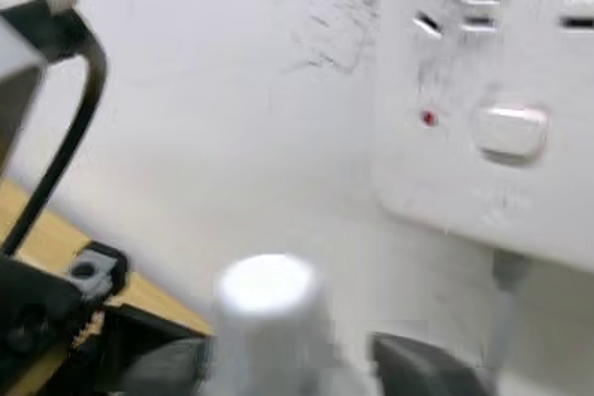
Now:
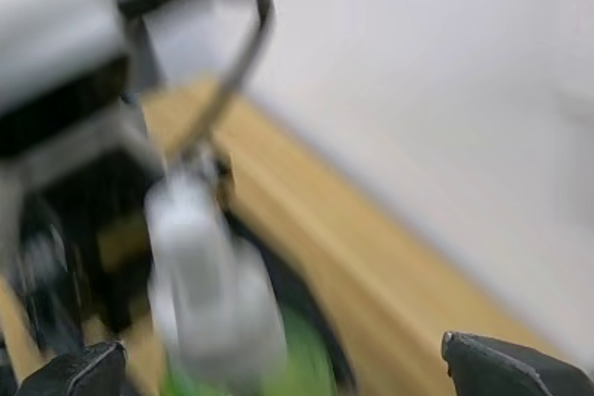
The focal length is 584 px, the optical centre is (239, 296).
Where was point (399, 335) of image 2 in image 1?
out of view
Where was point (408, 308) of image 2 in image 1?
out of view
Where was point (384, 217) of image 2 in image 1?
[209, 330]
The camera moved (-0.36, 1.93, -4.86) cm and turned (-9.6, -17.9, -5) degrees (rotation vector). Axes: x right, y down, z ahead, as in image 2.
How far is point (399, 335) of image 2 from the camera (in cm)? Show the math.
Same point in image 1: out of view, so can't triangulate
Depth by eye ≈ 36.8 cm
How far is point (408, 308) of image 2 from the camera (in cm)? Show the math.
Same point in image 1: out of view, so can't triangulate
Depth by eye ≈ 38.0 cm
